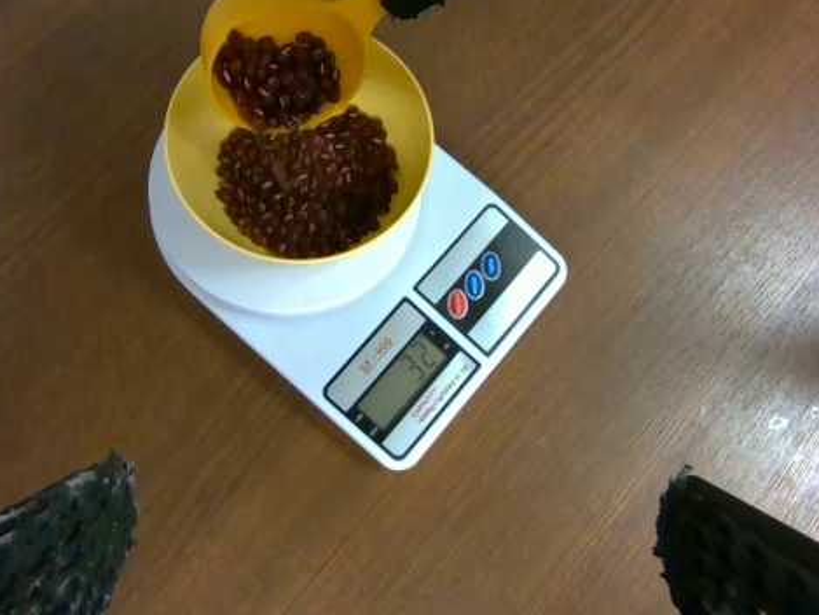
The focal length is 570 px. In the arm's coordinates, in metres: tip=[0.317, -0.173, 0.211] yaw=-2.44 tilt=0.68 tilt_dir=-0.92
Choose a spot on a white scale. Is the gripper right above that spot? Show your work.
White scale: at (388, 327)
Spot straight below the gripper: (386, 453)
Error right in the picture ≈ 0.000 m
Error up in the picture ≈ 0.065 m
Picture right, in the arm's axes = (cos(yaw), sin(yaw)) = (cos(-2.44), sin(-2.44)) = (-0.764, -0.645)
Picture up, in the arm's axes = (-sin(yaw), cos(yaw)) = (0.645, -0.764)
Move = error right × picture right + error up × picture up = 0.000 × (-0.764, -0.645) + 0.065 × (0.645, -0.764) = (0.042, -0.050) m
New position = tip + move = (0.317, -0.173) + (0.042, -0.050) = (0.359, -0.223) m
Distance to move = √(0.042² + (-0.050)²) = 0.065 m
Lined up (within 0.02 m)? 0.065 ≥ 0.02, so no
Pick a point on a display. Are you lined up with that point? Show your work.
Display: at (423, 359)
Spot straight below the gripper: (386, 453)
Error right in the picture ≈ 0.019 m
Error up in the picture ≈ 0.049 m
Picture right, in the arm's axes = (cos(yaw), sin(yaw)) = (cos(-2.44), sin(-2.44)) = (-0.764, -0.645)
Picture up, in the arm's axes = (-sin(yaw), cos(yaw)) = (0.645, -0.764)
Move = error right × picture right + error up × picture up = 0.019 × (-0.764, -0.645) + 0.049 × (0.645, -0.764) = (0.017, -0.050) m
New position = tip + move = (0.317, -0.173) + (0.017, -0.050) = (0.334, -0.223) m
Distance to move = √(0.017² + (-0.050)²) = 0.053 m
Lined up (within 0.02 m)? 0.053 ≥ 0.02, so no
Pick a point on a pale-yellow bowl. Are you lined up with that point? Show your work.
Pale-yellow bowl: at (392, 96)
Spot straight below the gripper: (386, 453)
Error right in the picture ≈ -0.001 m
Error up in the picture ≈ 0.174 m
Picture right, in the arm's axes = (cos(yaw), sin(yaw)) = (cos(-2.44), sin(-2.44)) = (-0.764, -0.645)
Picture up, in the arm's axes = (-sin(yaw), cos(yaw)) = (0.645, -0.764)
Move = error right × picture right + error up × picture up = -0.001 × (-0.764, -0.645) + 0.174 × (0.645, -0.764) = (0.113, -0.132) m
New position = tip + move = (0.317, -0.173) + (0.113, -0.132) = (0.430, -0.305) m
Distance to move = √(0.113² + (-0.132)²) = 0.174 m
Lined up (within 0.02 m)? 0.174 ≥ 0.02, so no
